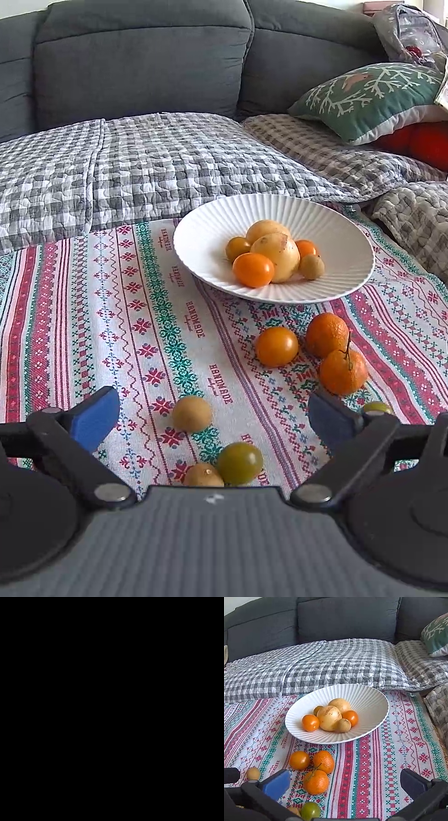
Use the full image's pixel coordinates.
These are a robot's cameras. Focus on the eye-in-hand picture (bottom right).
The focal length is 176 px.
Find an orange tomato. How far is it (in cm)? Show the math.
Position in the image: (299, 760)
Edge pixels: (289, 758), (309, 763)
Apparent size = sqrt((309 - 289)^2 + (763 - 758)^2) = 21 px
Actual size ≈ 3.5 cm
Distance = focal length * actual size / apparent size = 176 * 3.5 / 21 = 29.3 cm
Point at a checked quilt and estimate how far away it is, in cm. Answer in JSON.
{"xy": [323, 668], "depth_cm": 49.8}
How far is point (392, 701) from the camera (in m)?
0.419
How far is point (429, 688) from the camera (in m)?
0.386
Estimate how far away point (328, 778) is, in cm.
25.3
